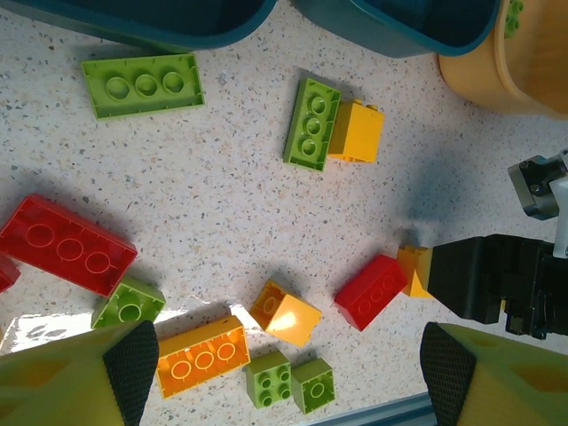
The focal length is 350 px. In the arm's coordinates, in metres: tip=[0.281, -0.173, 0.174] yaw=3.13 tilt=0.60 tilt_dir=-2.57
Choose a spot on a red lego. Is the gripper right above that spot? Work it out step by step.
Red lego: pixel (44, 235)
Spot straight below the gripper: (171, 229)
Gap right in the image ≈ -0.070 m
Gap up in the image ≈ 0.007 m
Image right, in the arm's axes = (cos(yaw), sin(yaw)) = (cos(3.13), sin(3.13)) = (-1.000, 0.012)
Image up, in the arm's axes = (-sin(yaw), cos(yaw)) = (-0.012, -1.000)
Move = gap right * image right + gap up * image up = -0.070 * (-1.000, 0.012) + 0.007 * (-0.012, -1.000) = (0.070, -0.008) m
New position = tip + move = (0.281, -0.173) + (0.070, -0.008) = (0.351, -0.181) m
Length of the move = sqrt(0.070^2 + (-0.008)^2) = 0.070 m
Lined up (within 0.02 m)? 0.070 >= 0.02, so no
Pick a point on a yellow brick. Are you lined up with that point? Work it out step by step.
Yellow brick: pixel (358, 128)
Spot straight below the gripper: (171, 229)
Gap right in the image ≈ 0.129 m
Gap up in the image ≈ 0.070 m
Image right, in the arm's axes = (cos(yaw), sin(yaw)) = (cos(3.13), sin(3.13)) = (-1.000, 0.012)
Image up, in the arm's axes = (-sin(yaw), cos(yaw)) = (-0.012, -1.000)
Move = gap right * image right + gap up * image up = 0.129 * (-1.000, 0.012) + 0.070 * (-0.012, -1.000) = (-0.130, -0.068) m
New position = tip + move = (0.281, -0.173) + (-0.130, -0.068) = (0.151, -0.241) m
Length of the move = sqrt((-0.130)^2 + (-0.068)^2) = 0.147 m
Lined up (within 0.02 m)? 0.147 >= 0.02, so no
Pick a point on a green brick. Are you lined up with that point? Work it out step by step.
Green brick: pixel (316, 106)
Spot straight below the gripper: (171, 229)
Gap right in the image ≈ 0.109 m
Gap up in the image ≈ 0.086 m
Image right, in the arm's axes = (cos(yaw), sin(yaw)) = (cos(3.13), sin(3.13)) = (-1.000, 0.012)
Image up, in the arm's axes = (-sin(yaw), cos(yaw)) = (-0.012, -1.000)
Move = gap right * image right + gap up * image up = 0.109 * (-1.000, 0.012) + 0.086 * (-0.012, -1.000) = (-0.110, -0.085) m
New position = tip + move = (0.281, -0.173) + (-0.110, -0.085) = (0.171, -0.258) m
Length of the move = sqrt((-0.110)^2 + (-0.085)^2) = 0.139 m
Lined up (within 0.02 m)? 0.139 >= 0.02, so no
